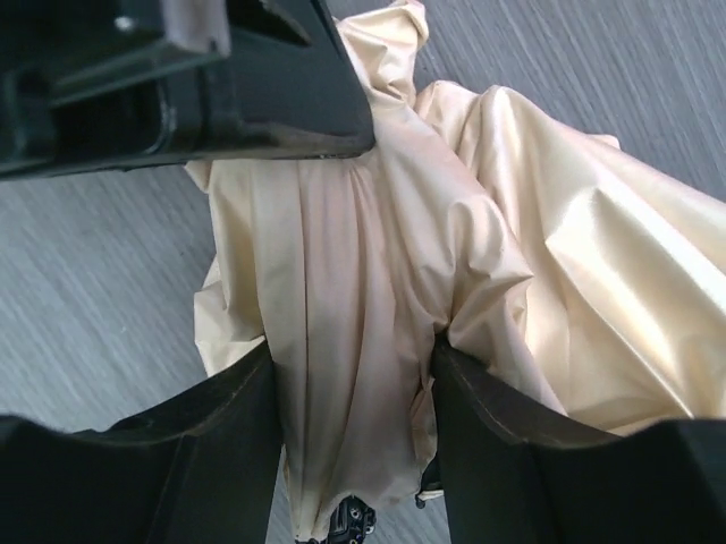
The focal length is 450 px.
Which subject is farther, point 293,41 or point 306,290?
point 306,290

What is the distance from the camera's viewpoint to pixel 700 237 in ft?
0.441

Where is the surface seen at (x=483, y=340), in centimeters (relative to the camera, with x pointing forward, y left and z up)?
(11.9, -3.2, -1.9)

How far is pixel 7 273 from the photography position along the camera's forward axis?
136 millimetres

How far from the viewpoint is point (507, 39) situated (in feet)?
0.544

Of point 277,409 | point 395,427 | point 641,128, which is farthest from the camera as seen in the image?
point 641,128

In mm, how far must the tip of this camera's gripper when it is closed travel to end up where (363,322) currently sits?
30

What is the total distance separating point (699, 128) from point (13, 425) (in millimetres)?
242

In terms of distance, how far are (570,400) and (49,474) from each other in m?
0.141

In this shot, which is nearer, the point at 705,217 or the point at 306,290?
the point at 306,290

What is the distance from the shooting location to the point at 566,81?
6.80 inches

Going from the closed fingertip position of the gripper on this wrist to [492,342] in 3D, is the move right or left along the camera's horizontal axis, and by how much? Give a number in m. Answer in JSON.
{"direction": "right", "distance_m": 0.037}

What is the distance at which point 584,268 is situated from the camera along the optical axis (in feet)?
0.433

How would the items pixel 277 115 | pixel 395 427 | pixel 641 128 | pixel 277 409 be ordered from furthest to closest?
pixel 641 128
pixel 395 427
pixel 277 409
pixel 277 115

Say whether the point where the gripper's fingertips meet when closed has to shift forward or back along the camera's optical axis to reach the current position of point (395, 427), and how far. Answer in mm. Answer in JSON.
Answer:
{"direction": "back", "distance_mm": 25}

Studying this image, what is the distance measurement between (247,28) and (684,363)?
0.498 feet

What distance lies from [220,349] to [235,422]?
64mm

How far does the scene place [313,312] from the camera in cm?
11.4

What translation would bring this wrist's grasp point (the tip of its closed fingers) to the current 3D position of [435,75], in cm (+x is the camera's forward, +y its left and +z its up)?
(1.1, -2.8, 8.9)

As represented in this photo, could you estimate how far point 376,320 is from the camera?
0.386ft

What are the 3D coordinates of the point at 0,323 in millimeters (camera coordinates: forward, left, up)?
(137, 114, -16)

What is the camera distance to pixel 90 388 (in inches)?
5.70

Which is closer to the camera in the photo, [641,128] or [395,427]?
[395,427]

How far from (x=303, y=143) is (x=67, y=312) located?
107 mm

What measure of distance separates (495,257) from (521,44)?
10.0cm

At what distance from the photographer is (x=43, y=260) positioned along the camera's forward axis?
0.453 feet

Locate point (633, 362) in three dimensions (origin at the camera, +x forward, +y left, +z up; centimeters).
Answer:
(13.3, -8.1, -2.7)
